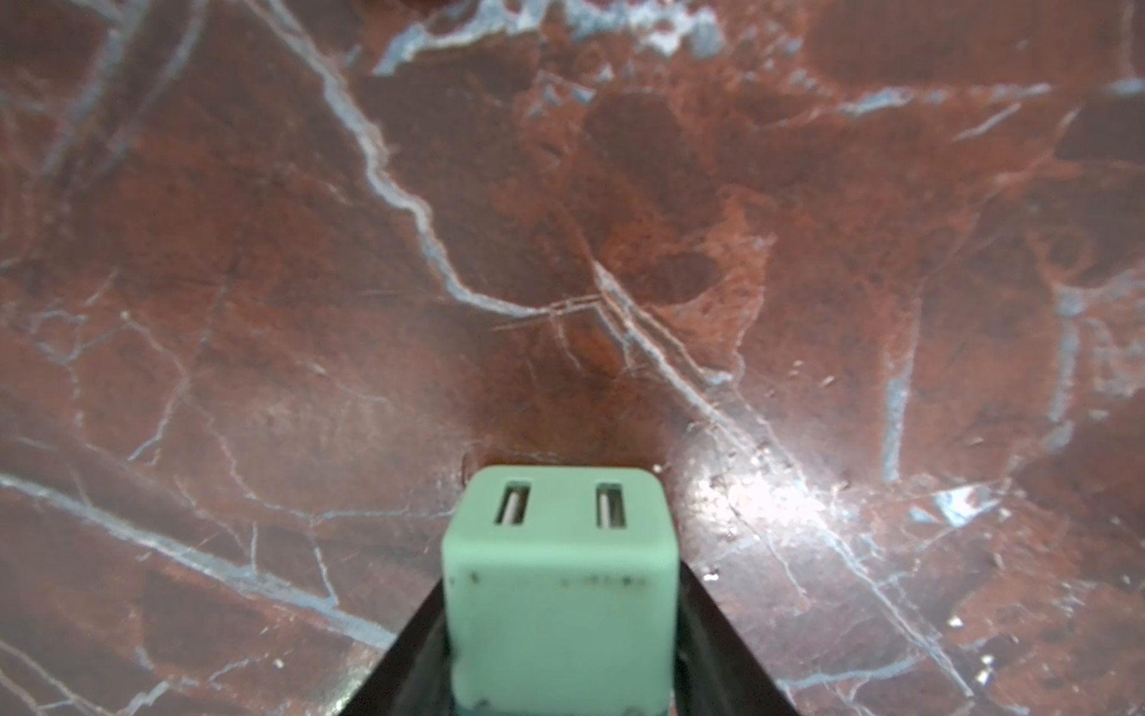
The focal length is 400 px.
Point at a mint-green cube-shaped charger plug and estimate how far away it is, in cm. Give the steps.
Location: (558, 548)
Edge pixels: (444, 589), (677, 593)
Apparent size = √((677 - 444)² + (593 - 589)²) = 233 px
Real size ≈ 3.9 cm
Distance from the camera = focal length · real size / apparent size = 400 · 3.9 / 233 = 6.7 cm
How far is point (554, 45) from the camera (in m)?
0.064
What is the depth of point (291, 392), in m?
0.086
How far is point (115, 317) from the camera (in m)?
0.082
